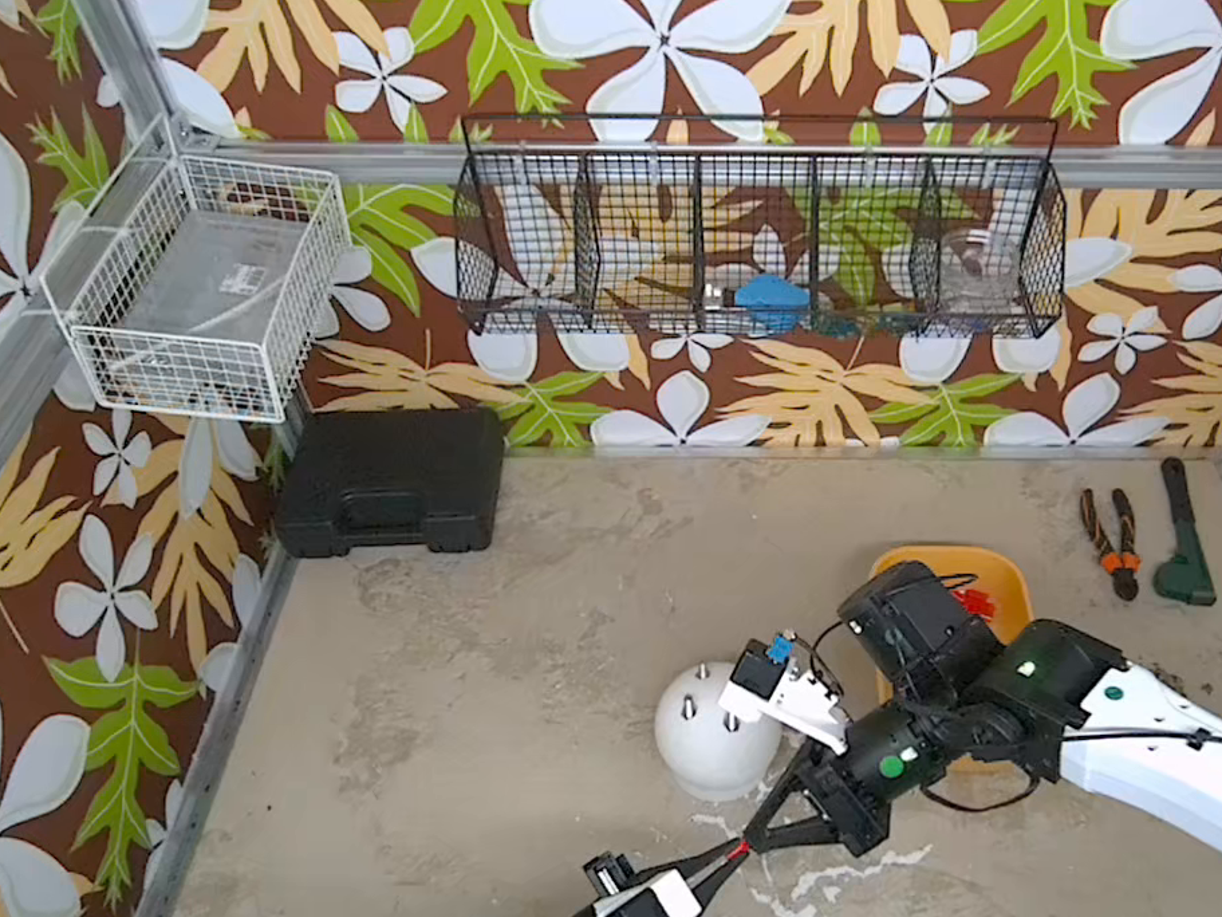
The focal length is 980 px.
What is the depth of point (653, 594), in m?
1.101
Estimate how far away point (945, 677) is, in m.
0.597
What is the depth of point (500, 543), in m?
1.145
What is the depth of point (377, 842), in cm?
91.6
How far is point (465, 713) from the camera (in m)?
1.004
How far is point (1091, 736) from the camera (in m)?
0.523
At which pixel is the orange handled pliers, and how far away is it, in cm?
(1123, 565), 111.0 cm
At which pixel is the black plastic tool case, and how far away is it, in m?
(402, 479), 1.206 m
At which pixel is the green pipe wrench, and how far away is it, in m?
(1186, 575), 1.102 m
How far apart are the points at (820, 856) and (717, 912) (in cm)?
10.8
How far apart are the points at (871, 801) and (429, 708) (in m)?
0.541
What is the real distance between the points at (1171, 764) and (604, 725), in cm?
61.0
